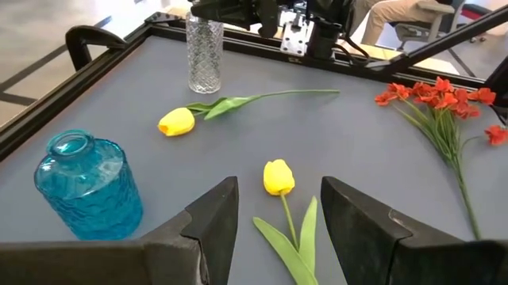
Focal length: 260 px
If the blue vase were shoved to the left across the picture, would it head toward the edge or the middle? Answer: the edge
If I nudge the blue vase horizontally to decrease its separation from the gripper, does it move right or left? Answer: right
